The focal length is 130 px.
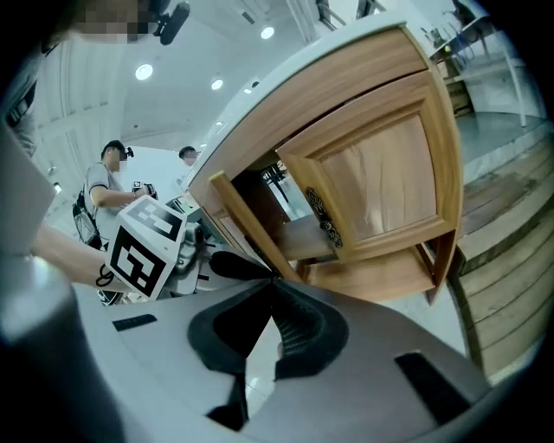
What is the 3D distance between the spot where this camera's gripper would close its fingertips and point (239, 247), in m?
0.300

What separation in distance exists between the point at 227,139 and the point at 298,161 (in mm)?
143

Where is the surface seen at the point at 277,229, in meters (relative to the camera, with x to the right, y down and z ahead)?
(0.008, 0.059, 0.578)

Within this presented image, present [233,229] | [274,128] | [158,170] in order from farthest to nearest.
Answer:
[158,170], [233,229], [274,128]

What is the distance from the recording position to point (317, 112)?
152mm

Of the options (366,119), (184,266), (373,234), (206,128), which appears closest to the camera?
(184,266)

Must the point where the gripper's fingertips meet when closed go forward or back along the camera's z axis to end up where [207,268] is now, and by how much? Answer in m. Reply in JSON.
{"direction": "forward", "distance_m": 0.026}

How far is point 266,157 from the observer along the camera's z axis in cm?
23.3

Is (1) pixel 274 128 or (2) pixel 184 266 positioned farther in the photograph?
(1) pixel 274 128

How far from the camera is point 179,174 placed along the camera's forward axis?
3.282 metres

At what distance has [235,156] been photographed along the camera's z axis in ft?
0.768

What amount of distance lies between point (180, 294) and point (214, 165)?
254mm

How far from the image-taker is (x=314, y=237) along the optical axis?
1.208 feet

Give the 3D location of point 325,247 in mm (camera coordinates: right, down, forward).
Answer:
(124, 76, 307)

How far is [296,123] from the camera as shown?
17.0 centimetres

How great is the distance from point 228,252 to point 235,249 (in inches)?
0.58

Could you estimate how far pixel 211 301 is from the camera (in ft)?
0.195

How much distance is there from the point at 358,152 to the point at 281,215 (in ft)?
1.731

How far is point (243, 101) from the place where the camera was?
0.567 feet

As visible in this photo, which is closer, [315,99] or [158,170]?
[315,99]

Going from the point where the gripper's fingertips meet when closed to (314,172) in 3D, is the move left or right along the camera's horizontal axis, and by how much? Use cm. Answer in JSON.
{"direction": "right", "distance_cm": 6.8}

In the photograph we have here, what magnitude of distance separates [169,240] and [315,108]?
242 mm

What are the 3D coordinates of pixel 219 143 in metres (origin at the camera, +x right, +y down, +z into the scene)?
(-0.112, -0.147, 0.230)

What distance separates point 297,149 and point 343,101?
96 mm

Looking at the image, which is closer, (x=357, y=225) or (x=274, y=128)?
(x=274, y=128)

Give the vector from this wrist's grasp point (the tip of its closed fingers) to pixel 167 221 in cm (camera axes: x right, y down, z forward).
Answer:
(-11.3, -4.8, 1.5)

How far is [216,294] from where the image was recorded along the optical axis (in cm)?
6.9
